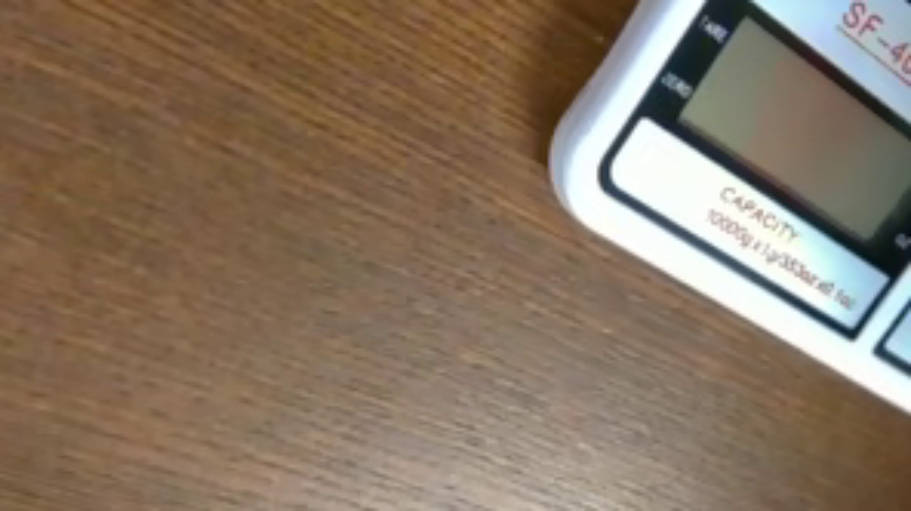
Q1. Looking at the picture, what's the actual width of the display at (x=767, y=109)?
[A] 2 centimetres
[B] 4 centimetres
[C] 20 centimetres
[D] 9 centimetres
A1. [A] 2 centimetres

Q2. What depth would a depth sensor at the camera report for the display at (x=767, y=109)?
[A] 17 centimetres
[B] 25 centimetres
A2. [A] 17 centimetres

